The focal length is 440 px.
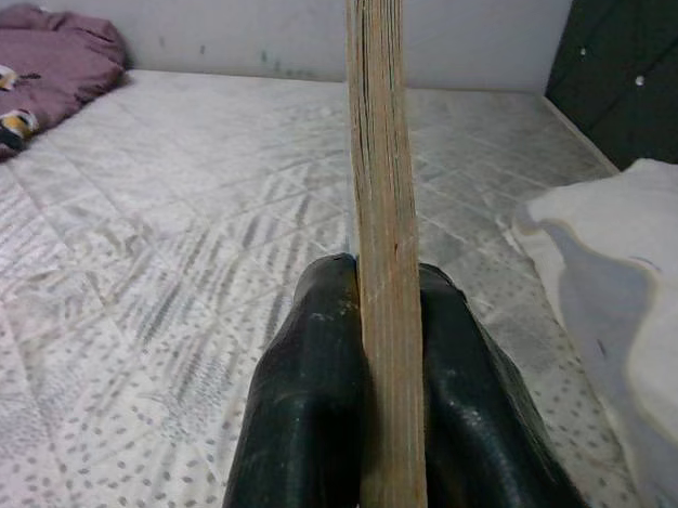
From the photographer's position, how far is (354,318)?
0.067m

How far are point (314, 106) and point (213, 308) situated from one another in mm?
751

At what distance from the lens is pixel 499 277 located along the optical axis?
63.1cm

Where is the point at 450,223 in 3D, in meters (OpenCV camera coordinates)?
(0.184, -0.050, 0.736)

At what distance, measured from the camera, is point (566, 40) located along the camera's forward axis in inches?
45.61

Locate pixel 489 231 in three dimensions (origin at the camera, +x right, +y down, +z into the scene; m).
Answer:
(0.245, -0.037, 0.723)

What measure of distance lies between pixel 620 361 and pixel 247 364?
37.6 centimetres

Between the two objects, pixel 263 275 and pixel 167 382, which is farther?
pixel 263 275

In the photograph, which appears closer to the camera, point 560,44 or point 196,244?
point 196,244

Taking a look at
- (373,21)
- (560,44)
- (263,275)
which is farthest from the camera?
(560,44)

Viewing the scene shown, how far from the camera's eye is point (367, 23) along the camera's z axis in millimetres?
79

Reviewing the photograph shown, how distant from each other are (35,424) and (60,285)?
21.0cm

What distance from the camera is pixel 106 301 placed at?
0.558 meters

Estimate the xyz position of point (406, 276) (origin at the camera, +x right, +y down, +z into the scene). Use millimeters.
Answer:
(10, 3, 65)

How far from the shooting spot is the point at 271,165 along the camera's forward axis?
87.3cm

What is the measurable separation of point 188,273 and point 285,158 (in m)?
0.376

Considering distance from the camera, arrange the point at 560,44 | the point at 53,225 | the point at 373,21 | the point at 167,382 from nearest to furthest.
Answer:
the point at 373,21
the point at 167,382
the point at 53,225
the point at 560,44

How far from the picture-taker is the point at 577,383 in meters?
0.492

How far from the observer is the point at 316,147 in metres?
0.946

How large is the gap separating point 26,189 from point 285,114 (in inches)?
22.48

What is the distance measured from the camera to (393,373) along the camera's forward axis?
0.205 feet

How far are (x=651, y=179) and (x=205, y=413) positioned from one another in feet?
1.975

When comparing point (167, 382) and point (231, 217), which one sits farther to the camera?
point (231, 217)
